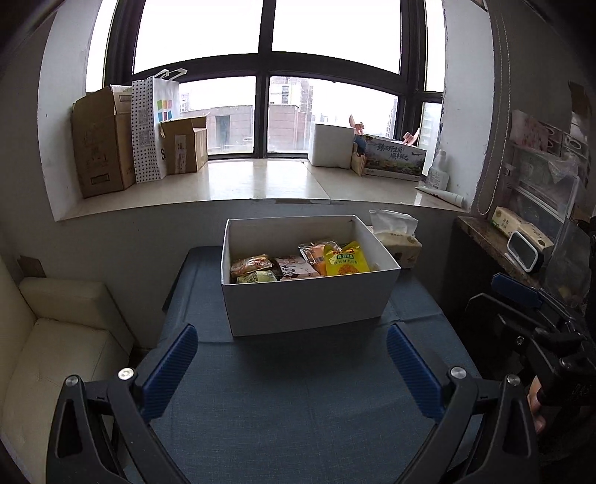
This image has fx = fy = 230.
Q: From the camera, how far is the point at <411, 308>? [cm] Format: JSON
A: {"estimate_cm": 43.8}
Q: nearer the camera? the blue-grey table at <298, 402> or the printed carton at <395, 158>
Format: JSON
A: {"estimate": "blue-grey table"}
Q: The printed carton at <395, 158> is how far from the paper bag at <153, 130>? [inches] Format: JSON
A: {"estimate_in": 36.4}
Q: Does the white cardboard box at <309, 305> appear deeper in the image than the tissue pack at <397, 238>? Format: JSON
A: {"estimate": false}
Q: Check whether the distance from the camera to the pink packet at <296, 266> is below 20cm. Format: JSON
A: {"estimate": false}
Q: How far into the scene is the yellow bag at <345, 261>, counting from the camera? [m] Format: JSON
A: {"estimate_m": 0.419}
